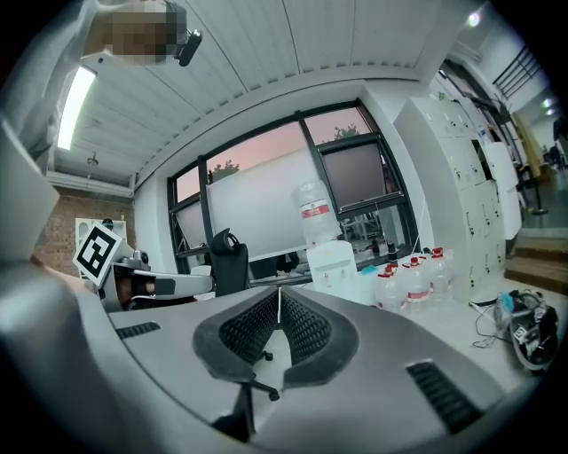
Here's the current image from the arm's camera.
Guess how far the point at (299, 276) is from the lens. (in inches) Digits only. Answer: 65.9
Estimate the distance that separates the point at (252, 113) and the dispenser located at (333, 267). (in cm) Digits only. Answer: 203.0
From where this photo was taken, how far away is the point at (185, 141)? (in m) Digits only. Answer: 1.626
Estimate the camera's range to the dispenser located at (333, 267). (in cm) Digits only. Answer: 82.7
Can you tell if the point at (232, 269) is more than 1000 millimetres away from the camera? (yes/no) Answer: No
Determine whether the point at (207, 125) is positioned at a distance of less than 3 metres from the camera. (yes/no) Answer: Yes
